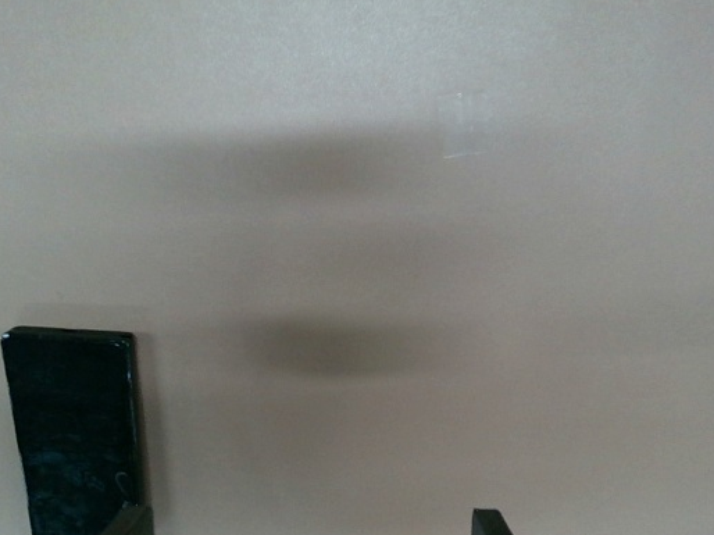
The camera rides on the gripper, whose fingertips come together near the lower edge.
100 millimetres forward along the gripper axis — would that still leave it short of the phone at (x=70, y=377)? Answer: yes
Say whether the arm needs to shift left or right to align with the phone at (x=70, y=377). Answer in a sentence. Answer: Aligning the TCP with the phone at (x=70, y=377) requires a shift to the left.
